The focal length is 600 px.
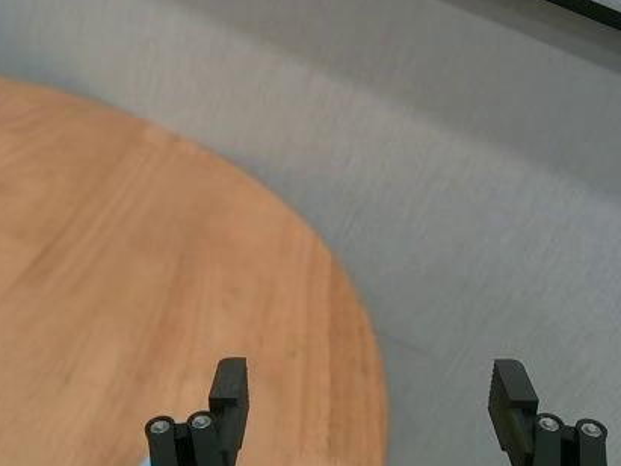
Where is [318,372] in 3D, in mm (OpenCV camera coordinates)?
(5, 86, 370)

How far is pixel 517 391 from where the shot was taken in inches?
5.92

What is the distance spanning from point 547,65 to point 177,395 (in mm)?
373

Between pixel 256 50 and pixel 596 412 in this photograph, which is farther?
pixel 596 412

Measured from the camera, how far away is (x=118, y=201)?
1.515ft

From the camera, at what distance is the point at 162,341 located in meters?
0.353

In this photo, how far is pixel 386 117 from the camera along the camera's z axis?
528 mm

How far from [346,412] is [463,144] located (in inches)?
10.68

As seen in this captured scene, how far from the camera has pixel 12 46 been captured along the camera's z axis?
60.9 cm

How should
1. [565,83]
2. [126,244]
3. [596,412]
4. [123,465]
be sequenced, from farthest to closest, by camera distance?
[596,412], [565,83], [126,244], [123,465]

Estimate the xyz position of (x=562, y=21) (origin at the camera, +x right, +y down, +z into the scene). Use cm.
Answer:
(19.7, -16.5, 45.3)

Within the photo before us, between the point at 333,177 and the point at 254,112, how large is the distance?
96mm

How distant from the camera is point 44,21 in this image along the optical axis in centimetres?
58.8

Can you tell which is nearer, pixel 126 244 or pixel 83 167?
pixel 126 244

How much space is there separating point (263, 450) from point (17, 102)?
1.348 feet

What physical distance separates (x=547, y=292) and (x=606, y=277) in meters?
0.053

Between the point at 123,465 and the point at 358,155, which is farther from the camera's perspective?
the point at 358,155

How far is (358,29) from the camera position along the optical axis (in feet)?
1.649

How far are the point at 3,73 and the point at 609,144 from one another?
0.594m

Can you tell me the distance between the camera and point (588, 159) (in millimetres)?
490

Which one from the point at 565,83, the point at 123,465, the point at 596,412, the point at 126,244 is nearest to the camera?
the point at 123,465

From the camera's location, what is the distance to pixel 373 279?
1.966ft

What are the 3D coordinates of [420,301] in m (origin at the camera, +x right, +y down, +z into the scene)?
(0.110, 0.068, 0.594)
